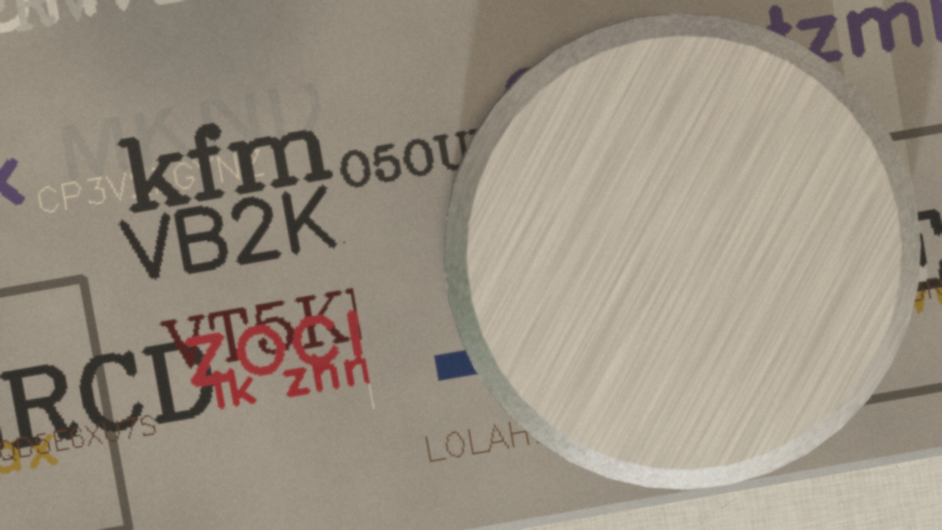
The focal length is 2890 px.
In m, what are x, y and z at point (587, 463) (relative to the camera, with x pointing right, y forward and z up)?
(0.021, 0.517, -0.035)

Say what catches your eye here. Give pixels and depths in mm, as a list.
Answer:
- can (681,251): 512 mm

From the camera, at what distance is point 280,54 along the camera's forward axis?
54.5 cm

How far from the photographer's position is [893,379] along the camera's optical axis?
549mm

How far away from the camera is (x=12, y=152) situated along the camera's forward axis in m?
0.546

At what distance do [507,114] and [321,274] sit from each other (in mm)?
57

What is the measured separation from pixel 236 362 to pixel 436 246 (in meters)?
0.044

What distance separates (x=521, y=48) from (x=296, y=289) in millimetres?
62

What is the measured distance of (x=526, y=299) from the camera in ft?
1.681

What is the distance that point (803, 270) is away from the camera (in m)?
0.512

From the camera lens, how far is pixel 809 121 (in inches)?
20.10

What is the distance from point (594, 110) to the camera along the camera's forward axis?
1.674ft

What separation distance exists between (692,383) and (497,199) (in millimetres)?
48

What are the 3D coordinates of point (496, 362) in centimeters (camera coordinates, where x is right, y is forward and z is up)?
(0.4, 51.3, -1.7)

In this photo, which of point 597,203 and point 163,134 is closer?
point 597,203

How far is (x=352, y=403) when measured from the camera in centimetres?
54.9

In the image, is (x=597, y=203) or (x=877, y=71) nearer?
(x=597, y=203)
